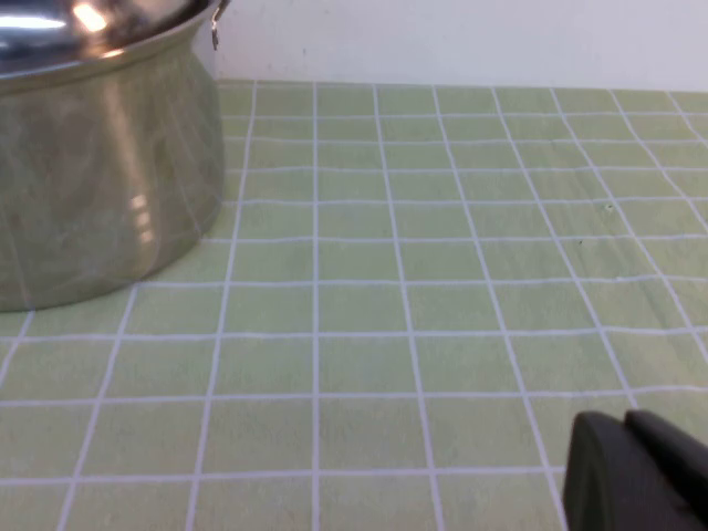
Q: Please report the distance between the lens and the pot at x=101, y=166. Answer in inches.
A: about 12.1 in
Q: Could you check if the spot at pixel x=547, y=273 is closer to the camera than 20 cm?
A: no
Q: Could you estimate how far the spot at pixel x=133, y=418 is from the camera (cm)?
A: about 29.2 cm
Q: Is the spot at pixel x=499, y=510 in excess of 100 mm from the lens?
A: yes
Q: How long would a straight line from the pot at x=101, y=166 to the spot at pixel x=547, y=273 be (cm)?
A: about 24.1 cm
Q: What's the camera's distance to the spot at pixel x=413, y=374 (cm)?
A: about 32.0 cm
